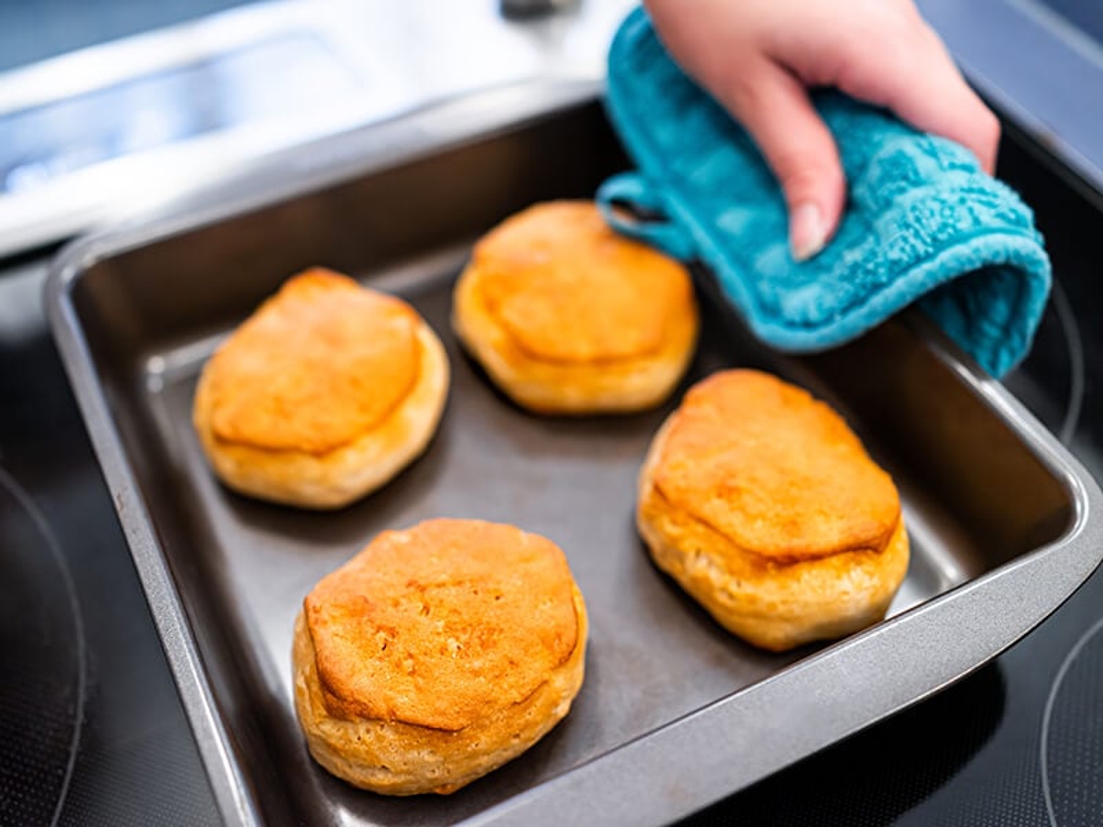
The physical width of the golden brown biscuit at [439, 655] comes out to seven centimetres.
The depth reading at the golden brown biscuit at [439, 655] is thirty-seven centimetres.
